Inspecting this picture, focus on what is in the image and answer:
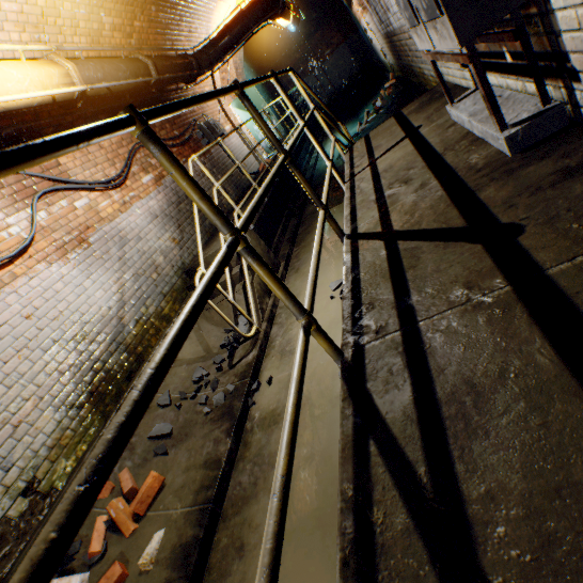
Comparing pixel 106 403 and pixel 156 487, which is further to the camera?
pixel 106 403

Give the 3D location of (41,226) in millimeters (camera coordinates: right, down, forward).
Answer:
(-2988, -774, 4016)

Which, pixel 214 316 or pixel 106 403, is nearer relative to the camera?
pixel 106 403

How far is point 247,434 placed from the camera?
126 inches

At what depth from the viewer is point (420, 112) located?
3779 millimetres

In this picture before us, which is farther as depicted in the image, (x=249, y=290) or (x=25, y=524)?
(x=249, y=290)

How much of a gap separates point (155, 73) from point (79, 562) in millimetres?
6573

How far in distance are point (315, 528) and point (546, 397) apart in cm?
177

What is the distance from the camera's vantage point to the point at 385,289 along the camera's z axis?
1725mm

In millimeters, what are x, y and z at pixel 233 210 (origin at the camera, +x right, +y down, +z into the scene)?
(-1306, -1808, 7589)

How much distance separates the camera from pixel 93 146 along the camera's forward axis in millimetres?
5140

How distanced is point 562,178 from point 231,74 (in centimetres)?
1244

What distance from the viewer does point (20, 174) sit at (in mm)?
3996

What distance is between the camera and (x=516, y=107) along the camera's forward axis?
2041 millimetres

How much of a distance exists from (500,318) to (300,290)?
143 inches

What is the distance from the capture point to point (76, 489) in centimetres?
53

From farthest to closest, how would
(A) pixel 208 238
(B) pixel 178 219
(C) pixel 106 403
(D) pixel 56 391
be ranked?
(A) pixel 208 238, (B) pixel 178 219, (C) pixel 106 403, (D) pixel 56 391

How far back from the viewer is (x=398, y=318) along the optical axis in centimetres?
151

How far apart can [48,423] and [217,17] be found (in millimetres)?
10489

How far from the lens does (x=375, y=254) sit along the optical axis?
81.0 inches

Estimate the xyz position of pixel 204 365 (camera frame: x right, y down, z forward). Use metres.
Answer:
(-1.11, 0.94, 4.34)

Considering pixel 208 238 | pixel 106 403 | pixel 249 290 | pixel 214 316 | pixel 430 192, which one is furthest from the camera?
pixel 208 238

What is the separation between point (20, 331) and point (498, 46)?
4650 millimetres
